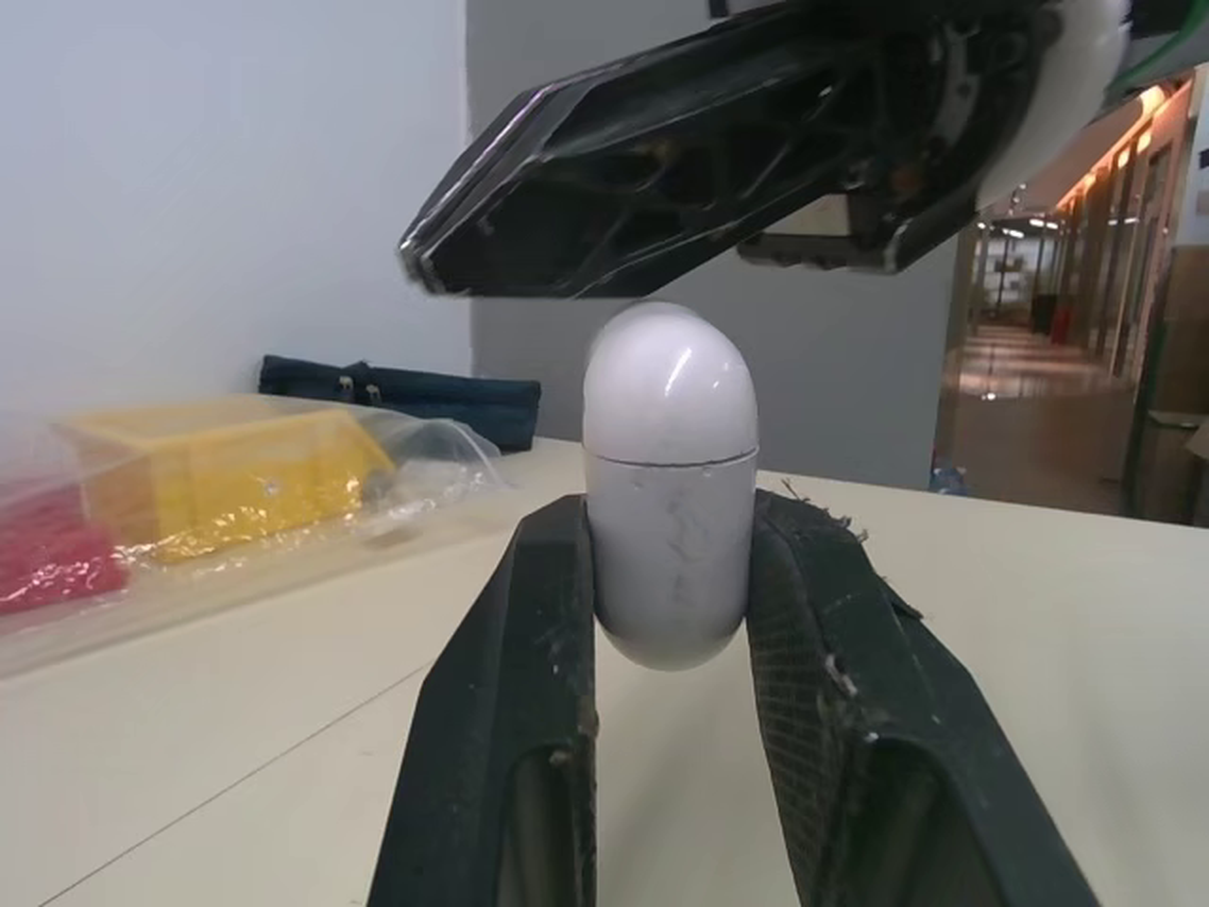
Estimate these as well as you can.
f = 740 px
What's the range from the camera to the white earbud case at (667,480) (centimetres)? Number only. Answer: 8.0
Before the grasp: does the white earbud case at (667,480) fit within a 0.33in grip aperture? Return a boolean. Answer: false
